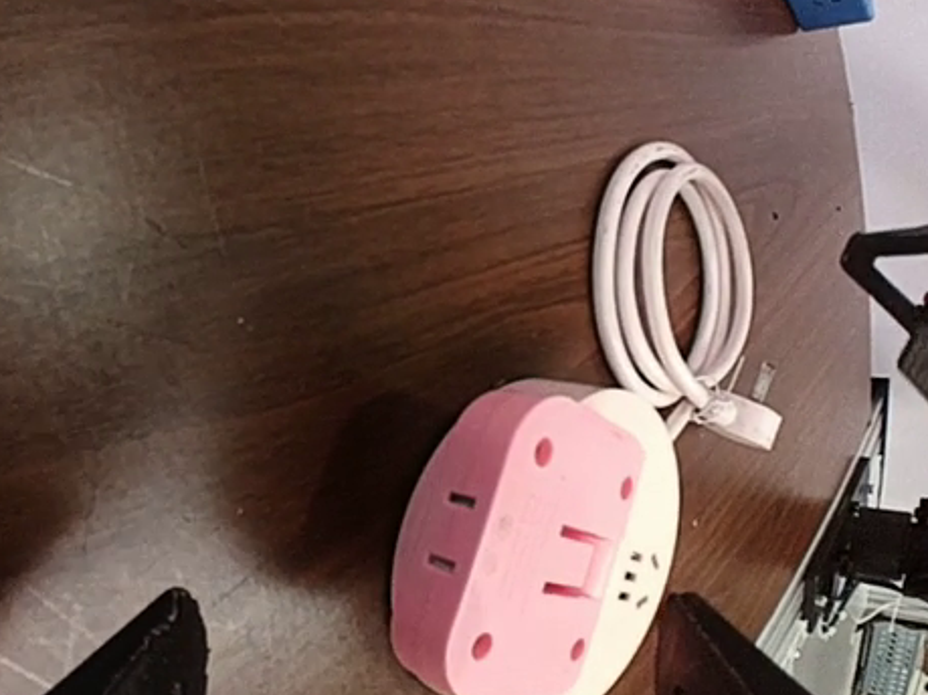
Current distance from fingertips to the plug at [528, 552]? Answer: roughly 0.038 m
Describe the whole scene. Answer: A pink and cream object with socket-like slots sits on a dark brown wood-grain table, next to a coiled pale cable. Part of a blue object is visible at the top right, and black gripper fingers show at the bottom edge. Beyond the table's right edge are some black items and a paler background.
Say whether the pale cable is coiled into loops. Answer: Yes, it is coiled.
